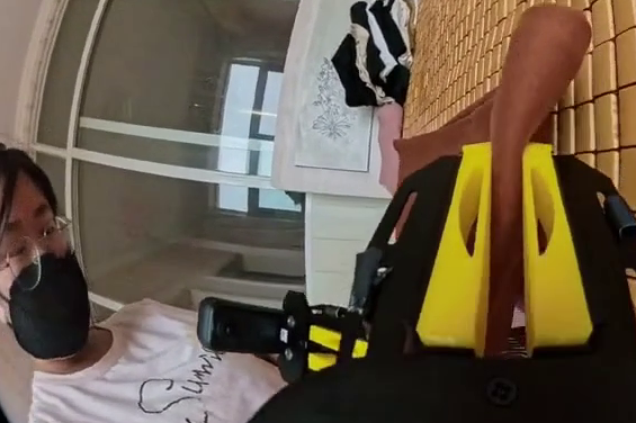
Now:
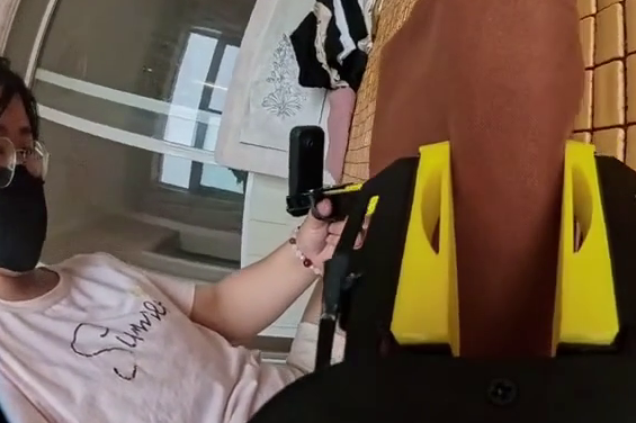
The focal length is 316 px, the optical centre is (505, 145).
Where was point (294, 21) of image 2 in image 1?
[333, 44]
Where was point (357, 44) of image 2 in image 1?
[397, 60]
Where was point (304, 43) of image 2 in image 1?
[345, 64]
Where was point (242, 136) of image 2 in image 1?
[296, 159]
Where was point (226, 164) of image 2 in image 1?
[283, 188]
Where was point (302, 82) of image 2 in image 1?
[349, 102]
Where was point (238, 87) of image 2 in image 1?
[286, 112]
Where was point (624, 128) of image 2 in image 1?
out of view
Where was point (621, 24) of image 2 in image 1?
out of view
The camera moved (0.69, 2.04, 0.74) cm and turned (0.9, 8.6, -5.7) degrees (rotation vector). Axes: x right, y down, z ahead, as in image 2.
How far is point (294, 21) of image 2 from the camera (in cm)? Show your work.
In image 1: (333, 44)
Lens distortion: too large to triangulate
Depth ≈ 122.6 cm
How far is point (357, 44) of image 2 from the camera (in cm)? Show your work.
In image 1: (397, 60)
Lens distortion: too large to triangulate
Depth ≈ 106.0 cm
